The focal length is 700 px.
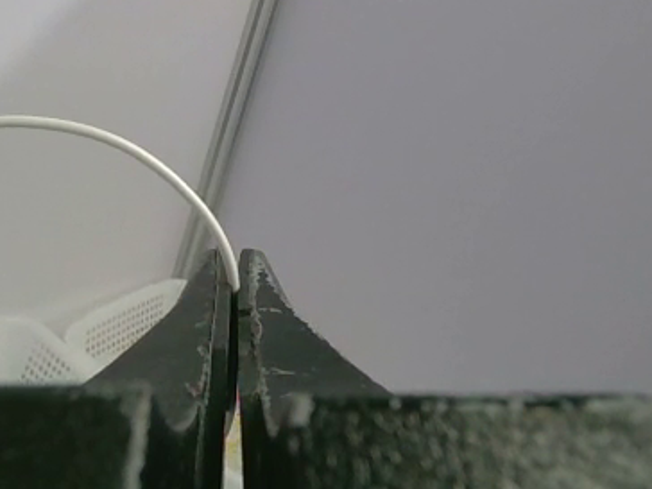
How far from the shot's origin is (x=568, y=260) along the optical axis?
0.825m

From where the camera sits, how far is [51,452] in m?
0.032

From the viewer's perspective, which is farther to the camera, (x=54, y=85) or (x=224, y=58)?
(x=224, y=58)

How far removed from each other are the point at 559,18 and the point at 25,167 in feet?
2.068

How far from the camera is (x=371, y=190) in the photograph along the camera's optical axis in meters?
0.949

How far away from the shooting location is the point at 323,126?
0.971 m

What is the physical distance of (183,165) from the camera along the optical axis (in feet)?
3.378

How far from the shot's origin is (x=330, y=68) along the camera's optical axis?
3.096 ft

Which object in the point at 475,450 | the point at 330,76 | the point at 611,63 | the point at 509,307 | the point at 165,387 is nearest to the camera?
the point at 475,450

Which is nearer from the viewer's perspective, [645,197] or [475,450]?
[475,450]

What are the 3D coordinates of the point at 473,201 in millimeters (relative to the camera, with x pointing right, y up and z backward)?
(176, 54, -872)

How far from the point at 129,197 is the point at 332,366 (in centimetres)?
93.5

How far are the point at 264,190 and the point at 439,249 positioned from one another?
0.288m

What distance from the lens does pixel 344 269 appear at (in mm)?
1000

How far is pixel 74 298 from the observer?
0.997 m

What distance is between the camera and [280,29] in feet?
3.203

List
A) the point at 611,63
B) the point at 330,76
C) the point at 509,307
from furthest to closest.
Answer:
the point at 330,76, the point at 509,307, the point at 611,63

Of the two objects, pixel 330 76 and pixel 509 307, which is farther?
pixel 330 76

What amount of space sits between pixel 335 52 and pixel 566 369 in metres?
0.484

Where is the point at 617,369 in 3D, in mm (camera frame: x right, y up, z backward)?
(316, -135, -821)

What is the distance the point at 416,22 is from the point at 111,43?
1.228 ft

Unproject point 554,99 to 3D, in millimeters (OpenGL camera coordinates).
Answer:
(250, 162, -794)

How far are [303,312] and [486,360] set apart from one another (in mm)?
278
